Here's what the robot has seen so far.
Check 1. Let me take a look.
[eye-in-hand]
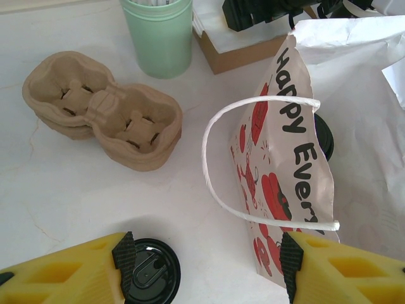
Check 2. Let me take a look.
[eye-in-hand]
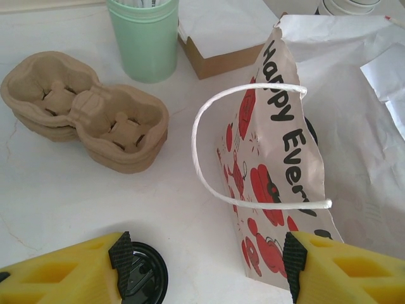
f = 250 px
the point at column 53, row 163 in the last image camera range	39 centimetres
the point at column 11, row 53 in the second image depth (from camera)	45 centimetres
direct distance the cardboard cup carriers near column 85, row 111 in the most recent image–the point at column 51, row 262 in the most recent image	29 centimetres
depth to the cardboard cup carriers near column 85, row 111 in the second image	32 centimetres
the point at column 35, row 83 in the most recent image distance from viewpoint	34 centimetres
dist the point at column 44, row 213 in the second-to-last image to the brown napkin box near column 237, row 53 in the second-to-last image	41 centimetres
